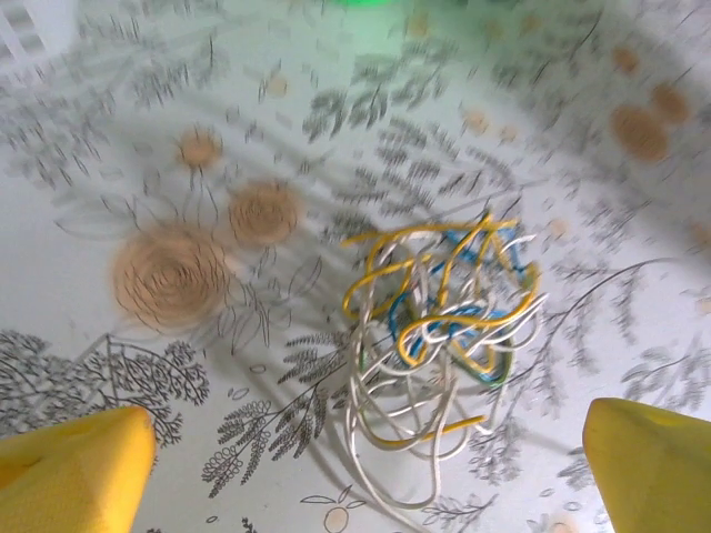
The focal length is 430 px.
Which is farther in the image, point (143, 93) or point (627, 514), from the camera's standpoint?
point (143, 93)

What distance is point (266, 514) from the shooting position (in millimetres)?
142

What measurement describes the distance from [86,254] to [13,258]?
22 mm

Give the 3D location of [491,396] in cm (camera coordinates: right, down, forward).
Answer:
(5.3, 5.2, 17.4)

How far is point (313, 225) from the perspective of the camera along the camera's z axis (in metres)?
0.18

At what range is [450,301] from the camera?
0.18m

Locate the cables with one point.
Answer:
[439, 334]

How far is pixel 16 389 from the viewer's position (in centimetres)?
13.6

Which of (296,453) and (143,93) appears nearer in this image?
(296,453)

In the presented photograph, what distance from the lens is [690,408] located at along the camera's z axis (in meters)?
0.20

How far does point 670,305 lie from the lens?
0.21 m

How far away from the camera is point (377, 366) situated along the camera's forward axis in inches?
6.49

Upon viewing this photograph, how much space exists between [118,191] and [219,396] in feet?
0.28

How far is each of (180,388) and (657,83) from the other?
0.32 meters

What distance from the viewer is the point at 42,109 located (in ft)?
0.54

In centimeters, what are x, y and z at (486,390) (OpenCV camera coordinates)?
(5.1, 5.0, 17.5)

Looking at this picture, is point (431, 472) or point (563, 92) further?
point (563, 92)

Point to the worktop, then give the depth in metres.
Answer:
(168, 133), 0.176 metres

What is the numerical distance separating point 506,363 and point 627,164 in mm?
142
